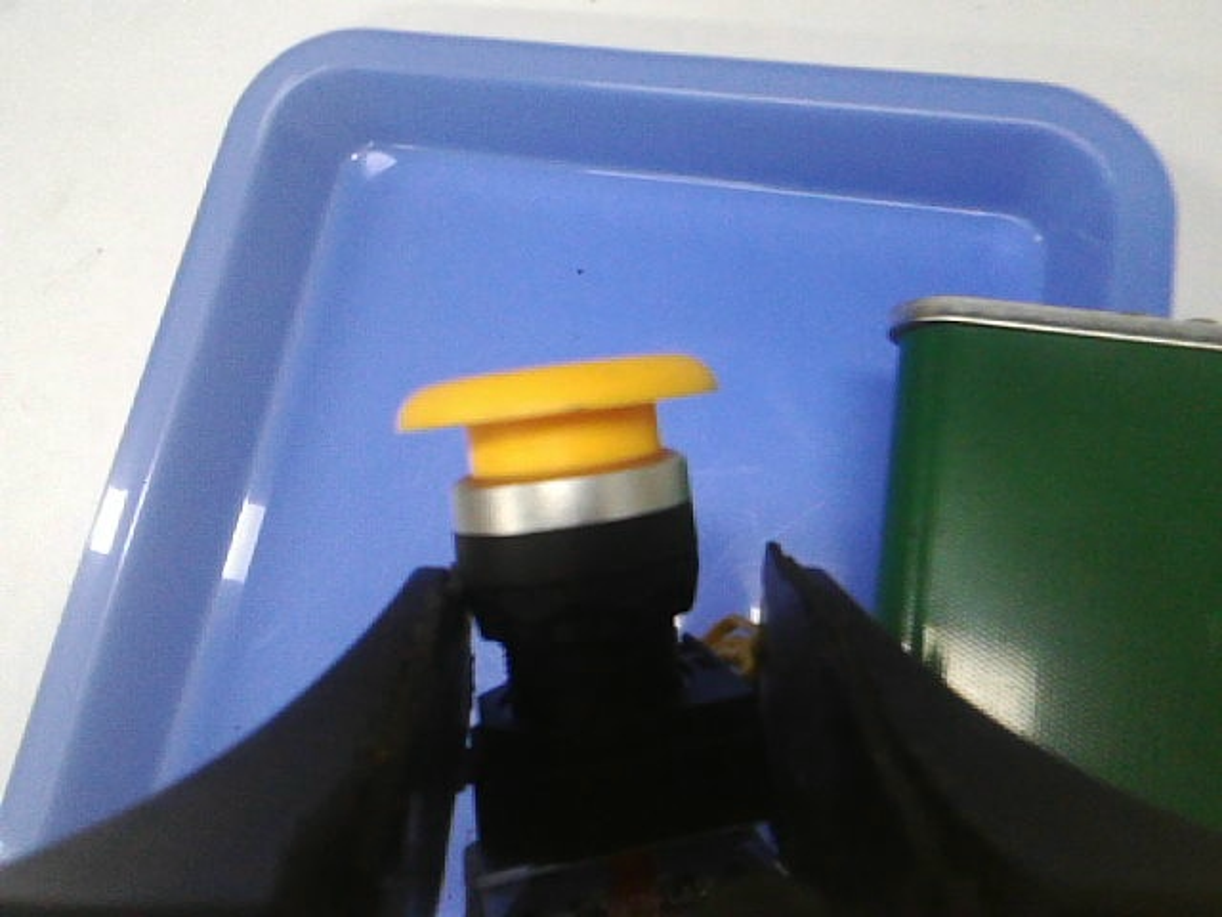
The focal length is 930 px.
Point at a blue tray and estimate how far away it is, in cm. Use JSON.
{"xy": [430, 209], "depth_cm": 30.4}
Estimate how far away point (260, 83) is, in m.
0.292
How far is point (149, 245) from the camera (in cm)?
31.7
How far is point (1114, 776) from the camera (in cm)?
17.0
